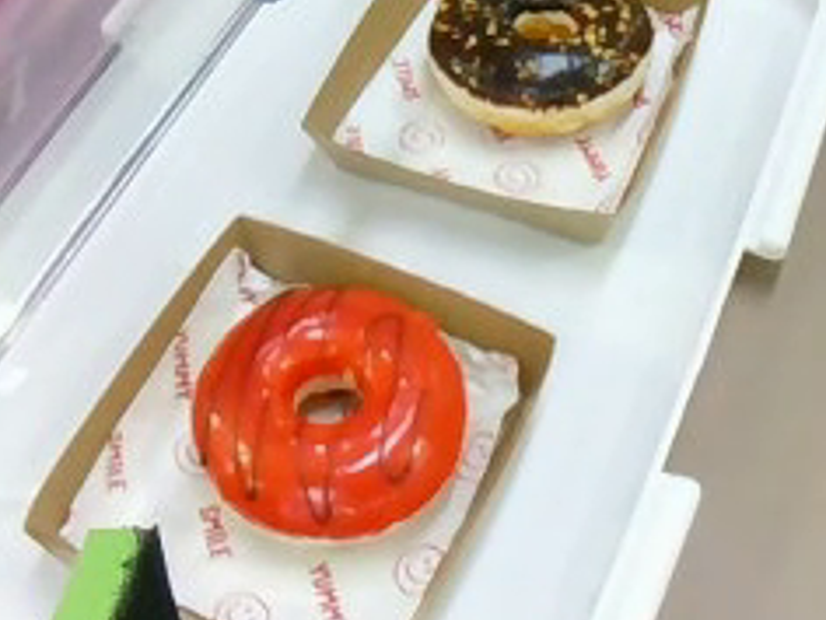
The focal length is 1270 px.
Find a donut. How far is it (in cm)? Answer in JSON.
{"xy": [316, 467], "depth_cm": 40.0}
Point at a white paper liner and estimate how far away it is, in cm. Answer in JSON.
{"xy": [330, 607], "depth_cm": 40.3}
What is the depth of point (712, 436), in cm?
44.3
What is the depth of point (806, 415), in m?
0.445
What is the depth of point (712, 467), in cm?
43.5
